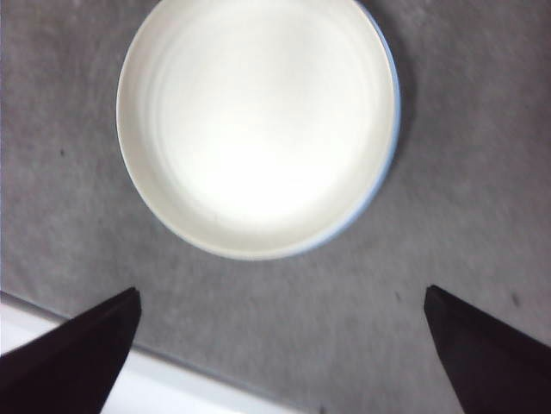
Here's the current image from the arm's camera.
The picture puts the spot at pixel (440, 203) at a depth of 10.7 inches.
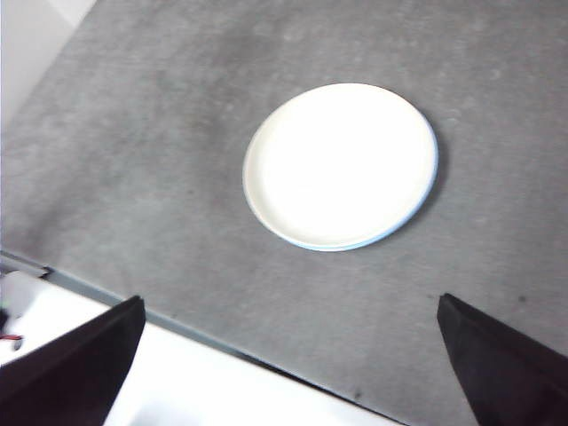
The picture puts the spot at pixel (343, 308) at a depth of 15.4 inches.
